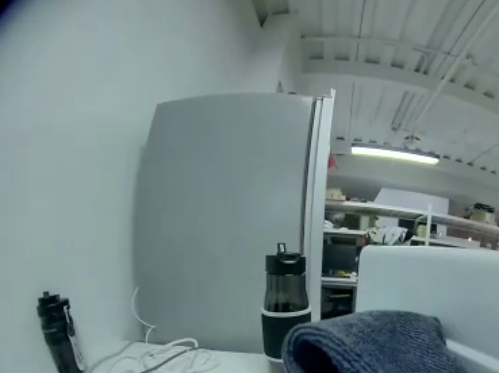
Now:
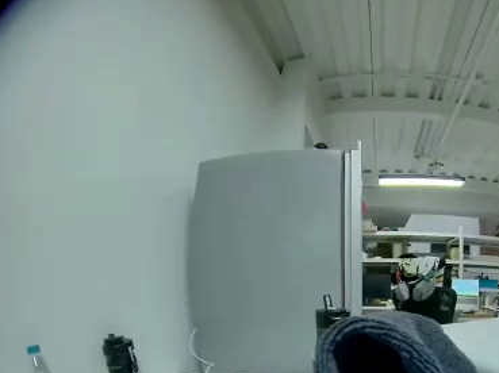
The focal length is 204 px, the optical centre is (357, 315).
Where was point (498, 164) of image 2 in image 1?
[475, 147]
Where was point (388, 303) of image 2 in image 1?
[352, 275]
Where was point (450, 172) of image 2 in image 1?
[426, 149]
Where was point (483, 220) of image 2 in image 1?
[453, 202]
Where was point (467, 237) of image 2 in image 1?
[435, 215]
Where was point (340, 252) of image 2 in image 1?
[300, 205]
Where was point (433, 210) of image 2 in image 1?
[404, 185]
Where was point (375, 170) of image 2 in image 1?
[348, 138]
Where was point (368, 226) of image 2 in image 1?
[336, 195]
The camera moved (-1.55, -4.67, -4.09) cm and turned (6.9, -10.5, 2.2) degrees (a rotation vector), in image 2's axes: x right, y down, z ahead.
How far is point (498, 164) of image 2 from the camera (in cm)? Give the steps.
Same point in image 1: (475, 147)
Lens distortion: too large to triangulate
Depth by eye: about 226.3 cm
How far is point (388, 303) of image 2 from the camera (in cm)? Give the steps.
Same point in image 1: (352, 275)
Lens distortion: small
With the camera's turn undone = (352, 275) rotated by (-6.9, 10.5, -2.2) degrees = (388, 299)
Shift in y = 299 - 303 = -4 px, too small to triangulate
Depth by eye: about 292.0 cm
